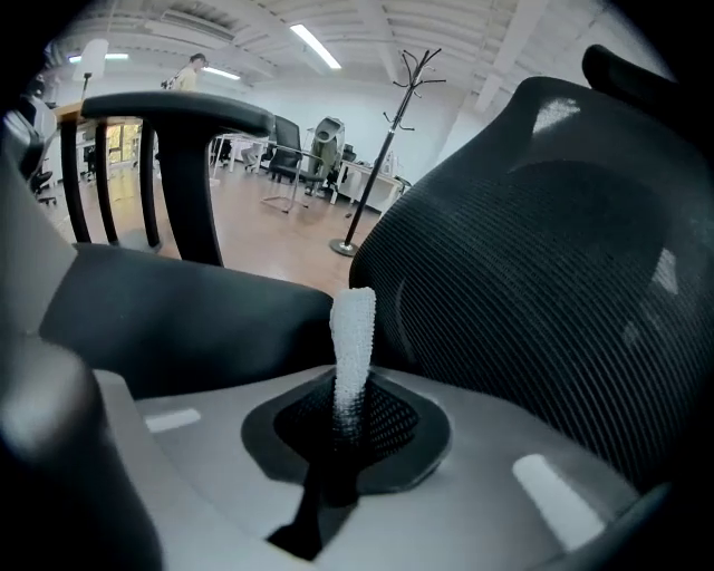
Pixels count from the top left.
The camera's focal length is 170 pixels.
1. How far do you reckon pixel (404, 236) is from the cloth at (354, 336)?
103 mm.
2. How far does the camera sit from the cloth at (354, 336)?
89 mm.
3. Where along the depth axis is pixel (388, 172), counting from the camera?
2262 mm.
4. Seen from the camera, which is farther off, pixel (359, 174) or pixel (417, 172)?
Pixel (359, 174).
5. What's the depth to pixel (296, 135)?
1521 mm.
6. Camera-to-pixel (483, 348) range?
85 mm.
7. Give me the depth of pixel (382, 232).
172 mm.
